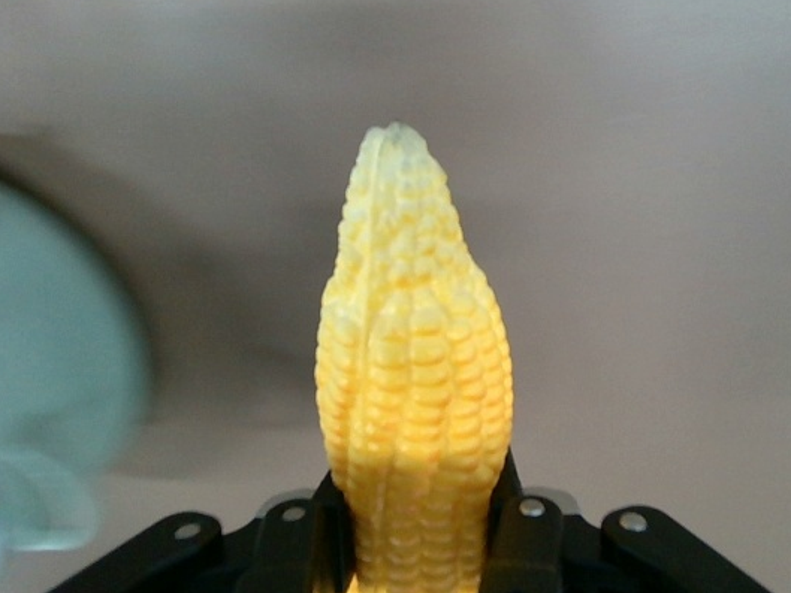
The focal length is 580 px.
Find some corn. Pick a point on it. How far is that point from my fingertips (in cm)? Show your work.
Where the fingertips would meet: at (429, 459), depth ~ 16.4 cm
Corn: at (414, 387), depth ~ 11.1 cm
Forward = object depth - fingertip depth = 11.1 - 16.4 = -5.3 cm
Right of the fingertips ~ 0.1 cm
Down from the fingertips ~ -3.3 cm
Straight-line distance = sqrt(forward**2 + right**2 + down**2) = sqrt((-5.3)**2 + 0.1**2 + (-3.3)**2) = 6.2 cm
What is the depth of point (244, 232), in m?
0.356
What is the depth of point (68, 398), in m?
0.309
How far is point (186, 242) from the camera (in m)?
0.363
